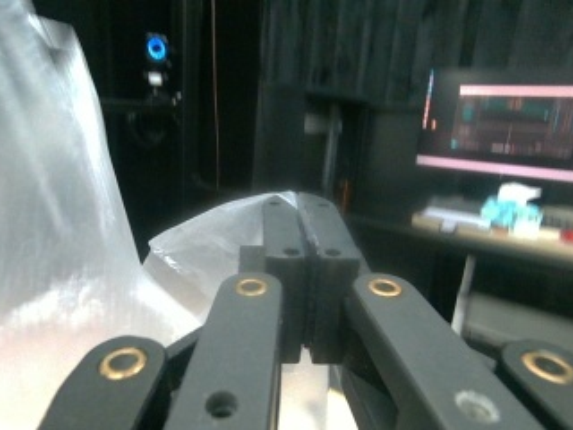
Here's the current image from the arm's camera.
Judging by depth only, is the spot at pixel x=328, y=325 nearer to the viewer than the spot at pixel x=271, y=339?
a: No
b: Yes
a

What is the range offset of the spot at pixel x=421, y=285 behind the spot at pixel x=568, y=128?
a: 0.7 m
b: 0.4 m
b

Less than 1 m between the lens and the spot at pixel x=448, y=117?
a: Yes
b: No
b

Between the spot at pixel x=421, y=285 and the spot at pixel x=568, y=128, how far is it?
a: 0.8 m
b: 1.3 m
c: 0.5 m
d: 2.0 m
a

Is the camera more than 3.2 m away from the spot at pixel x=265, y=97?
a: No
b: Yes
a

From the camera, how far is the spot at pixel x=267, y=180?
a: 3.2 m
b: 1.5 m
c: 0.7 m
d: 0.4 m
b

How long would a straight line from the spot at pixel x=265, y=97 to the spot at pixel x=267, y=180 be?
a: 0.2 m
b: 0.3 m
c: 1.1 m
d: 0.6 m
b

